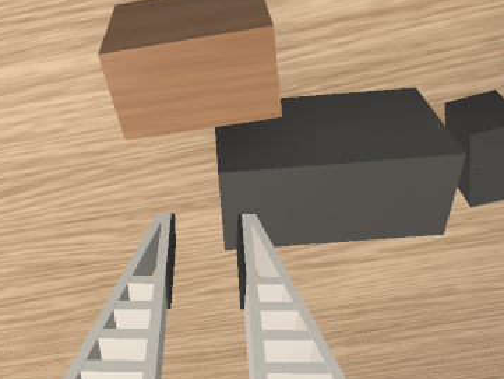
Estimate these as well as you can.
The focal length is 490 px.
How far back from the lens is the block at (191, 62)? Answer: ~7.6 inches.
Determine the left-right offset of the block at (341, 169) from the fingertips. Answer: 2.4 inches to the right.
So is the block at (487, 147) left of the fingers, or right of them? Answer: Right.
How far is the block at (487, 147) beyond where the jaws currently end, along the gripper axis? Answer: ~3.8 inches.
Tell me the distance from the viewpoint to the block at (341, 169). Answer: ~8.6 inches.
